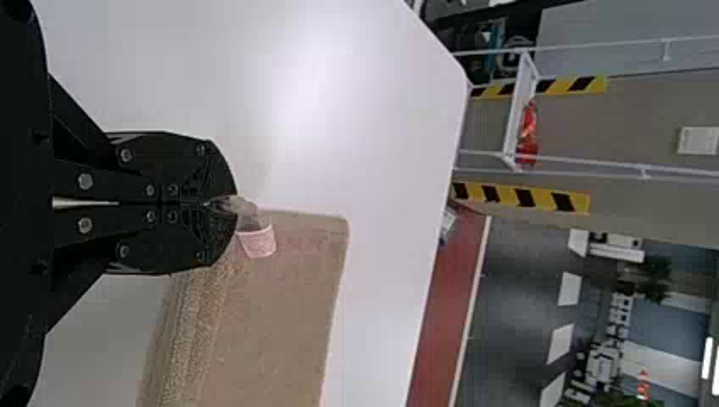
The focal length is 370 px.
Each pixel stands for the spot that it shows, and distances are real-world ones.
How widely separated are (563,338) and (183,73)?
296.13 inches

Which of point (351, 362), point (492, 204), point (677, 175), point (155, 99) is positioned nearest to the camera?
point (155, 99)

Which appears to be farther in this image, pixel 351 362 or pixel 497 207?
pixel 497 207

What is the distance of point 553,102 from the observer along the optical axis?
78.62 inches

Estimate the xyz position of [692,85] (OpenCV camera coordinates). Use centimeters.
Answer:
(151.0, -52.8, 165.0)

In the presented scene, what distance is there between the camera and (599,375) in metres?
7.837

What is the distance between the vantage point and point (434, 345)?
2522mm

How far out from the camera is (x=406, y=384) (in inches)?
22.83

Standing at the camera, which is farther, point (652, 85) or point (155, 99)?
point (652, 85)

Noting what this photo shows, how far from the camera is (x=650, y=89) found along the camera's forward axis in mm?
1743

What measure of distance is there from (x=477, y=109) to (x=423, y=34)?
1.857 metres

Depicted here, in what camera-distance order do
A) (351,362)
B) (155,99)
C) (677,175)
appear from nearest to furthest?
1. (155,99)
2. (351,362)
3. (677,175)

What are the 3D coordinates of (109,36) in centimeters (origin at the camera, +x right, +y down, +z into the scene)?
(-18.1, -12.0, 26.2)

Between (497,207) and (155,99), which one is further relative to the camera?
(497,207)

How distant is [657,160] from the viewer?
1.658m

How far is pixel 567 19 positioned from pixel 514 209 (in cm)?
110.7

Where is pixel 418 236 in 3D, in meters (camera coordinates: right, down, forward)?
(0.088, 0.052, 0.554)

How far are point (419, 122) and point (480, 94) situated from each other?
6.390ft

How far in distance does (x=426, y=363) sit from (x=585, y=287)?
6755mm

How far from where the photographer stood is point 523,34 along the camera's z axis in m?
2.309

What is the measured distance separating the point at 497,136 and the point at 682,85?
838 millimetres

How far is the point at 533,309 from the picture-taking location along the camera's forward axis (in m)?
4.523

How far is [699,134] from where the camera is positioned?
1.585 metres
